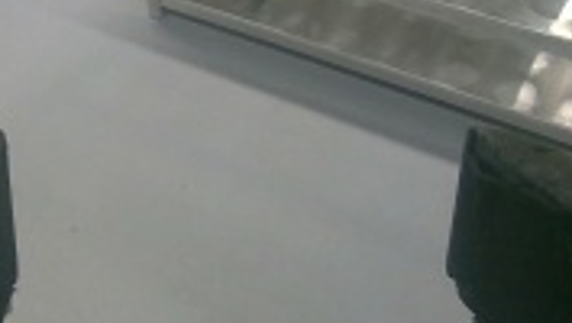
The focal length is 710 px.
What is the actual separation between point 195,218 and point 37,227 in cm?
4.8

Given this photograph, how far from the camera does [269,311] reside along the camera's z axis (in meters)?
0.191

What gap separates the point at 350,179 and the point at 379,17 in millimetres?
52

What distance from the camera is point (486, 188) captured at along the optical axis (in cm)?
9.5

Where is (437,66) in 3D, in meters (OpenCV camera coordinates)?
(0.046, -0.029, 0.228)

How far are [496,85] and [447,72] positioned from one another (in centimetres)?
1.5

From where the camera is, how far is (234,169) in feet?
0.729

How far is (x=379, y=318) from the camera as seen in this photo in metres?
0.192

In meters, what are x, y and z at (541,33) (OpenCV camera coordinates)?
(0.068, -0.034, 0.202)

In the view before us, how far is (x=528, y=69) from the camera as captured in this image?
0.715 ft

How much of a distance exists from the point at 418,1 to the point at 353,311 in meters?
0.090

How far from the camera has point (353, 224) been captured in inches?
8.32

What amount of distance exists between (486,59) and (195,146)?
0.092m

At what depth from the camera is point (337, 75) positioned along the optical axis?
0.251 meters

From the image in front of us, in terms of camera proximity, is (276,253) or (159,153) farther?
(159,153)

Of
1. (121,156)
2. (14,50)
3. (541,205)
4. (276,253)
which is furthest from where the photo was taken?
(14,50)

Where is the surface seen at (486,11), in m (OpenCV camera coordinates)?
(0.054, -0.042, 0.206)

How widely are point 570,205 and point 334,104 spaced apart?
161 mm

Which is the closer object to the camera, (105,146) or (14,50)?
(105,146)

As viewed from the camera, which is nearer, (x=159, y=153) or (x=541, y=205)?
(x=541, y=205)

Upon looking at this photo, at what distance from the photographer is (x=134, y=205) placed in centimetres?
21.2

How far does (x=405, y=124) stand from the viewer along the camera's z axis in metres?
0.238

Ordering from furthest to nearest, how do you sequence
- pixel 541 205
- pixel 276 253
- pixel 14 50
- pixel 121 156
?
pixel 14 50 > pixel 121 156 > pixel 276 253 > pixel 541 205
